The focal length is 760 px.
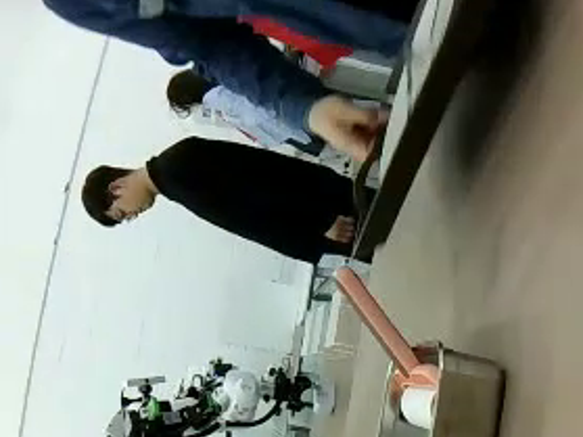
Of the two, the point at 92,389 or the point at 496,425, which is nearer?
the point at 496,425

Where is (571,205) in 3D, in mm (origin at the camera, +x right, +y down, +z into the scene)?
(197, -12, 511)

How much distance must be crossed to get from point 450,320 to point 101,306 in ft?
14.019

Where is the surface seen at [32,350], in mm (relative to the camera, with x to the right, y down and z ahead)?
(-1636, 793, 4529)

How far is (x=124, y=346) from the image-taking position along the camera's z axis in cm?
476.6

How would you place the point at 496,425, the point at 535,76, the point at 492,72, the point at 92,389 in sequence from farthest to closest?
the point at 92,389 > the point at 492,72 > the point at 535,76 > the point at 496,425

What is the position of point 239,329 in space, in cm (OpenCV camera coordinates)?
(-34.8, 72.7, 496.7)

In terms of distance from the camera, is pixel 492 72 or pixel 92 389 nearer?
pixel 492 72

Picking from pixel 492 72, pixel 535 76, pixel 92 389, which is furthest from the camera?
pixel 92 389

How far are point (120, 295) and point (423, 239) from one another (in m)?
4.110

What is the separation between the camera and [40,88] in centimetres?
475.9

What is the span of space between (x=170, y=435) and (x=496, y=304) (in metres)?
0.765

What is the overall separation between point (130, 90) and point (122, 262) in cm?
117.3

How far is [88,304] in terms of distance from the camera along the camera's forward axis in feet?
15.568

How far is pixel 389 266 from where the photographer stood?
1.112m

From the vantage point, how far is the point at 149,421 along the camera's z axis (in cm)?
120.9

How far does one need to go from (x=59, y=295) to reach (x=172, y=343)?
0.800 m

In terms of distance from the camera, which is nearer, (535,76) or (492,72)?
(535,76)

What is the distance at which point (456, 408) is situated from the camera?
53.6cm

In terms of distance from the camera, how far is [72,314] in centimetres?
469.5

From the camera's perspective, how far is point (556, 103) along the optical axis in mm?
572

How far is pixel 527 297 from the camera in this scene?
22.04 inches

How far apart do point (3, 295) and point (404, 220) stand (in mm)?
3975
